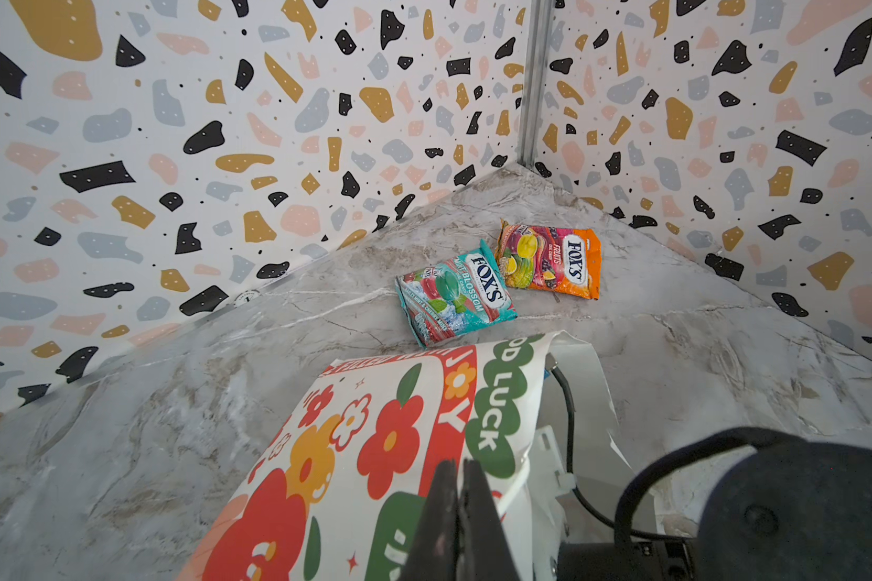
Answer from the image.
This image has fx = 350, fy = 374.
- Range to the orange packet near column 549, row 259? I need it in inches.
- about 20.8 inches
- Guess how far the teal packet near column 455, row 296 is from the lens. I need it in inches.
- about 18.8 inches
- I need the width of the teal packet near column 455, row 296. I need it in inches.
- about 5.6 inches
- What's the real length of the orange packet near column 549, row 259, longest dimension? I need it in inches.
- about 6.3 inches
